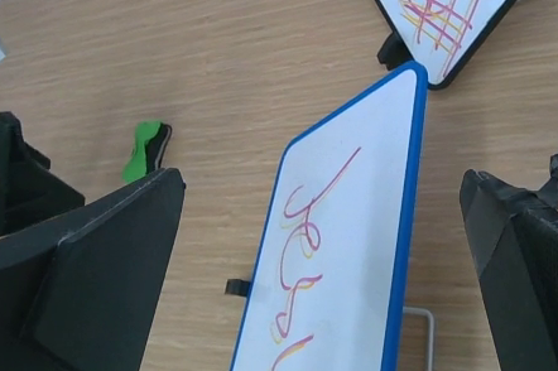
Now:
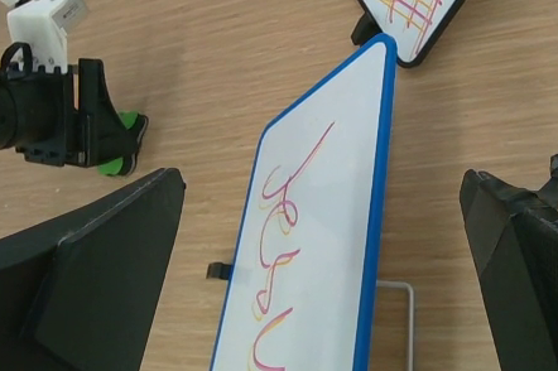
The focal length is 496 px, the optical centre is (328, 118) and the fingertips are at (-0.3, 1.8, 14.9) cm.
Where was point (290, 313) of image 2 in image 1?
[311, 340]
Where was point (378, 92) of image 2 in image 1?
[407, 120]
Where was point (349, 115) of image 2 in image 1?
[376, 141]
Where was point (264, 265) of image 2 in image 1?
[284, 287]
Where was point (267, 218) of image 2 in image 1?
[288, 238]
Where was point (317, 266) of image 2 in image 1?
[339, 293]
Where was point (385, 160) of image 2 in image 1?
[414, 187]
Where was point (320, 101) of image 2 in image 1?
[346, 123]
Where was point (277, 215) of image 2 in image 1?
[298, 236]
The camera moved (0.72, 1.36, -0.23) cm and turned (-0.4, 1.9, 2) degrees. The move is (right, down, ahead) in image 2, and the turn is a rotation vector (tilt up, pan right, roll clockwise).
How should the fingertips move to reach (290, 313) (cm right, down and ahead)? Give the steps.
In image 1: (311, 340)
Lens distortion: small
Without the rotation = (311, 340) rotated by (0.4, -1.9, -2) degrees = (302, 337)
Shift in y = 337 - 313 = 24 px
Pixels from centre = 337 - 118 = 219 px
Depth = (focal length · move down - pixels from centre · move ahead) / shift = (496 · 1.36 - 219 · (-0.23)) / 24 = (674.56 - (-50.37)) / 24 = 724.93 / 24 = 30.2 cm
Right of the camera = (x - centre x) · depth / focal length = (290 - 328) · 30.2 / 496 = -2.3 cm
Down from the camera = (y - centre y) · depth / focal length = (313 - 118) · 30.2 / 496 = 11.9 cm
Offset = (right, down, depth) - fingertips = (-2.3, 11.9, 30.2) - (-0.3, 1.8, 14.9) = (-2.0, 10.1, 15.3) cm
Would closing now pinch that exact spot? no
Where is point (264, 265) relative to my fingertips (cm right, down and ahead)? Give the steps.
In image 1: (284, 287)
Lens distortion: small
Without the rotation = (284, 287) rotated by (0.4, -1.9, -2) degrees = (273, 285)
Shift in y = 285 - 265 = 20 px
Pixels from centre = 285 - 118 = 167 px
Depth = (focal length · move down - pixels from centre · move ahead) / shift = (496 · 1.36 - 167 · (-0.23)) / 20 = (674.56 - (-38.41)) / 20 = 712.97 / 20 = 35.6 cm
Right of the camera = (x - centre x) · depth / focal length = (264 - 328) · 35.6 / 496 = -4.6 cm
Down from the camera = (y - centre y) · depth / focal length = (265 - 118) · 35.6 / 496 = 10.6 cm
Offset = (right, down, depth) - fingertips = (-4.6, 10.6, 35.6) - (-0.3, 1.8, 14.9) = (-4.3, 8.8, 20.7) cm
Would closing now pinch that exact spot? no
